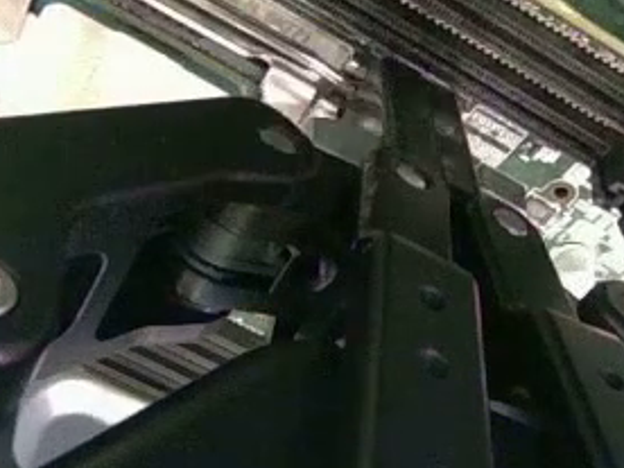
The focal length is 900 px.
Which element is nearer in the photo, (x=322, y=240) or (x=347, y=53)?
(x=322, y=240)

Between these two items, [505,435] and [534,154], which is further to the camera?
[534,154]

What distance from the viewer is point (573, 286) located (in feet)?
0.61

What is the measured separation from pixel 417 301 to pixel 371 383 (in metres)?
0.01

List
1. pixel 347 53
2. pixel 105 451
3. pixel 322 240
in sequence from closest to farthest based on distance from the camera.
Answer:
pixel 105 451 → pixel 322 240 → pixel 347 53

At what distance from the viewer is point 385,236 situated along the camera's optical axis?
99 mm

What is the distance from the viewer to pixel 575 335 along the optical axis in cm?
9.8

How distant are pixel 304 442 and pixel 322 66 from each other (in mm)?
92

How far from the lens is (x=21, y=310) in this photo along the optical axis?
7.2 cm

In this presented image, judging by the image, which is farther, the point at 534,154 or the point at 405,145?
the point at 534,154

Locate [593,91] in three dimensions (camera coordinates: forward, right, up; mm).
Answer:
(150, 48, 24)

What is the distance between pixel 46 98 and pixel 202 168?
80 mm

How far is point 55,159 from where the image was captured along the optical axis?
8.9 centimetres

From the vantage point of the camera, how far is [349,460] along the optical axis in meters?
0.07

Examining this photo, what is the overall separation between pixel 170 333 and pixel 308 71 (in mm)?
66

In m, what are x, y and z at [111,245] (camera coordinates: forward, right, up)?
(0.094, -0.021, -0.001)

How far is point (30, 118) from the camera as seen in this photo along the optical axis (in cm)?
9.3

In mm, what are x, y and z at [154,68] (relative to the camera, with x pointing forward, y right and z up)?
(159, -28, 30)

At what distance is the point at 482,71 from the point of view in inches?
5.93

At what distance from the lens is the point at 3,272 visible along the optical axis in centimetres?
7.4

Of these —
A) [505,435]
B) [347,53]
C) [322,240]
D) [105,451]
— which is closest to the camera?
[105,451]

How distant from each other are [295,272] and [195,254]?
0.53 inches
